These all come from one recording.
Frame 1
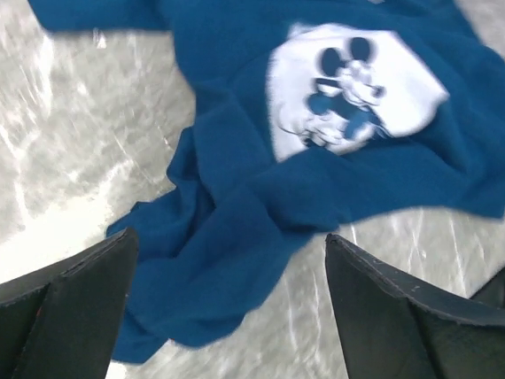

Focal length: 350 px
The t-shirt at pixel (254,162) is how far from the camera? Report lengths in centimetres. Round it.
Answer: 29 cm.
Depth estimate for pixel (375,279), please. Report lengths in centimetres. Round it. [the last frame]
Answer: 9 cm.
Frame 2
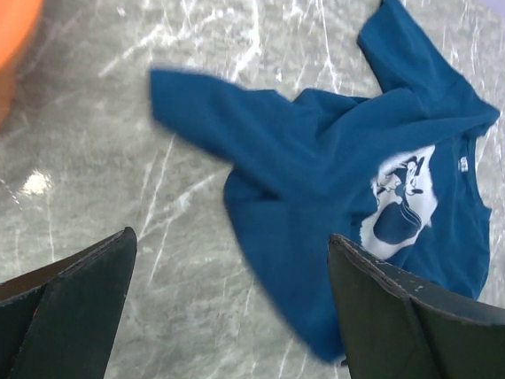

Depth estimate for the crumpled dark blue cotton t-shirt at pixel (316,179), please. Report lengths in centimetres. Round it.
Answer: 38 cm.
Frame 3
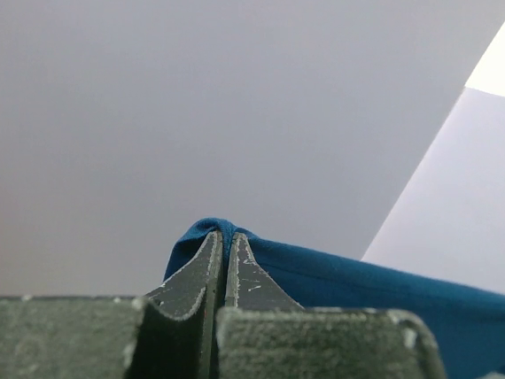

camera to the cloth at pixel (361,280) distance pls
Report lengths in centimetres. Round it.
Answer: 21 cm.
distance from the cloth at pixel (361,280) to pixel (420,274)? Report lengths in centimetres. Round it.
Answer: 78 cm.
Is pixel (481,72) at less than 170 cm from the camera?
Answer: Yes.
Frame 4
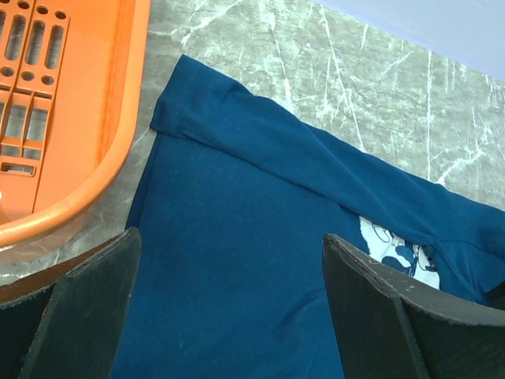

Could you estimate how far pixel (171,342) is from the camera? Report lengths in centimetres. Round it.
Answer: 30 cm.
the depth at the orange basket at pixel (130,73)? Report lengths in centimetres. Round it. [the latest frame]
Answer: 18 cm.
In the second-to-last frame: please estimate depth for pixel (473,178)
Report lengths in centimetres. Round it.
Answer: 84 cm.
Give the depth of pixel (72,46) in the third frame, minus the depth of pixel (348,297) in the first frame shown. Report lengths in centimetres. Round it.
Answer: 37 cm.
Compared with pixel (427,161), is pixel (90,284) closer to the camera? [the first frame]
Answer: Yes.
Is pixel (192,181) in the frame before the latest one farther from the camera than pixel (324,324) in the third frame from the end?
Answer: Yes.
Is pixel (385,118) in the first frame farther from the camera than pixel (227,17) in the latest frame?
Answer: No.
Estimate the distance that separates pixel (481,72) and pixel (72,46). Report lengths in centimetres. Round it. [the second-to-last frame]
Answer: 93 cm.
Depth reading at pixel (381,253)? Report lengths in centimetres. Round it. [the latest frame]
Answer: 43 cm.
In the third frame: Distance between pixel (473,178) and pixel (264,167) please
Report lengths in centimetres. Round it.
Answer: 52 cm.
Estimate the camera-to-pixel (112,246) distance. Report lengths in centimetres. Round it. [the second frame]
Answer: 12 cm.
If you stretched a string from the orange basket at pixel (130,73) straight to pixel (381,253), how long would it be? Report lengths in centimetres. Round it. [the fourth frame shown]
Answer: 36 cm.
